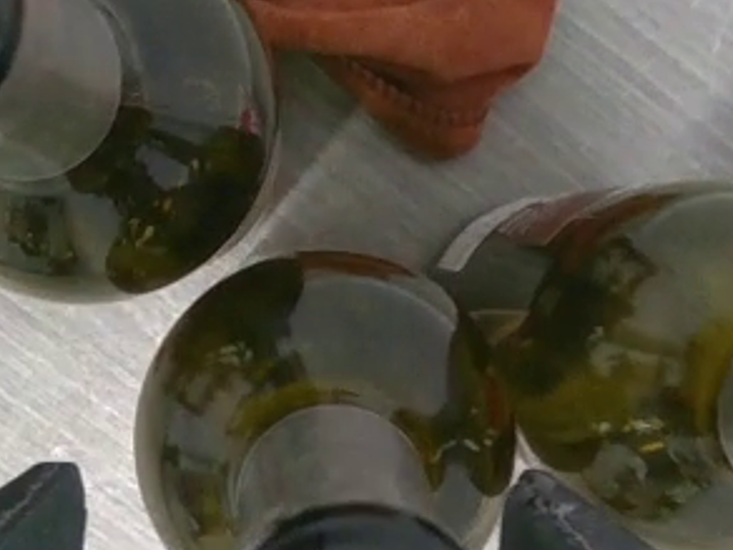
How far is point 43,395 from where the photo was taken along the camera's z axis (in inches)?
15.08

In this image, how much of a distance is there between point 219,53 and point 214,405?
6.1cm

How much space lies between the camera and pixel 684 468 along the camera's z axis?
19.1 centimetres

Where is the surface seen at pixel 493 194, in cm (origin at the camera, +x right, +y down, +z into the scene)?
(4.4, -2.8, 39.0)

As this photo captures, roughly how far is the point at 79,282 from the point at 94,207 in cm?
2.4

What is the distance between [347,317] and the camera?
0.636 ft

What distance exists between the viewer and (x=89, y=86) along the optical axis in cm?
13.8

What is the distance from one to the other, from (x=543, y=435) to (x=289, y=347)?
0.059 meters

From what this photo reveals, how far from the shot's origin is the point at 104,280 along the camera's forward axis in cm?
20.0

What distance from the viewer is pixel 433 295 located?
0.677 ft

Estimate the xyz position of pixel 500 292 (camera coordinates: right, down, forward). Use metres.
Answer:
(0.030, 0.004, 0.252)

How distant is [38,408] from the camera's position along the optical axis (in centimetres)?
38.3

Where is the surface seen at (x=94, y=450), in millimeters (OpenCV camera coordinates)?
(-99, 64, 385)

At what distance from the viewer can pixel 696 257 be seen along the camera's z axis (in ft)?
0.648

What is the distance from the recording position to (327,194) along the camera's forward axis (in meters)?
0.386

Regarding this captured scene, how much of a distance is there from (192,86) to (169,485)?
0.073 m

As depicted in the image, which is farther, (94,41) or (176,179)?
(176,179)

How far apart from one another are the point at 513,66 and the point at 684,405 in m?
0.204

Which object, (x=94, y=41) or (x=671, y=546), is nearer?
(x=94, y=41)

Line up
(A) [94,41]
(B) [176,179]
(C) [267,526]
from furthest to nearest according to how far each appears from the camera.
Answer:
(B) [176,179], (A) [94,41], (C) [267,526]

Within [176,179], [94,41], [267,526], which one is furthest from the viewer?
[176,179]
